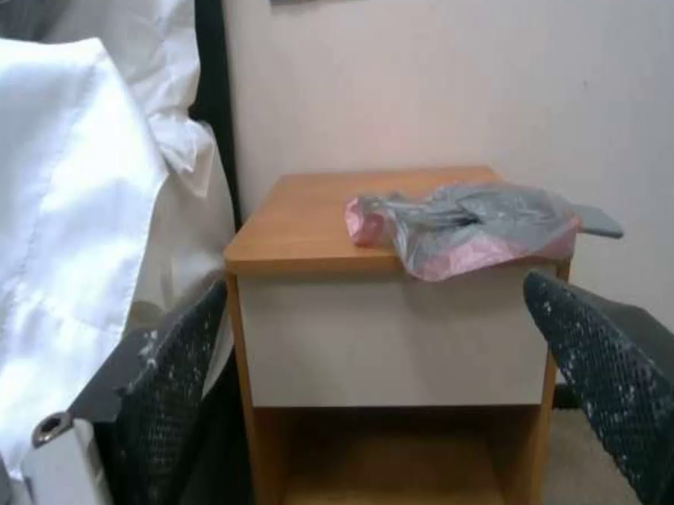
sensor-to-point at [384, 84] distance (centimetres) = 68
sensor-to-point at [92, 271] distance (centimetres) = 14
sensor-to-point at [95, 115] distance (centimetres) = 15
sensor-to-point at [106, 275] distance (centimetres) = 14
